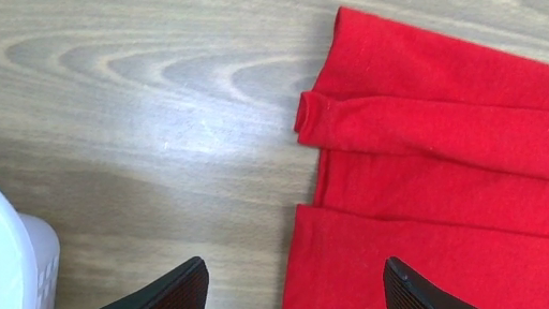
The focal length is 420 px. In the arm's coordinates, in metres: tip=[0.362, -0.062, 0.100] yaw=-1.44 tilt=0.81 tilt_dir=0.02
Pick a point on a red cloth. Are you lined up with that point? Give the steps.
Red cloth: at (485, 166)
Where the gripper would land if lowered vertically: (282, 231)
Error right in the picture ~ 0.117 m
Error up in the picture ~ 0.036 m
Picture right, in the arm's axes = (cos(yaw), sin(yaw)) = (cos(-1.44), sin(-1.44)) = (0.130, -0.991)
Picture up, in the arm's axes = (-sin(yaw), cos(yaw)) = (0.991, 0.130)
Move = error right * picture right + error up * picture up = 0.117 * (0.130, -0.991) + 0.036 * (0.991, 0.130) = (0.051, -0.111) m
Target = tip + move = (0.362, -0.062) + (0.051, -0.111) = (0.413, -0.173) m
Length of the move = sqrt(0.051**2 + (-0.111)**2) = 0.122 m
Lined up (within 0.02 m)? 0.122 >= 0.02, so no
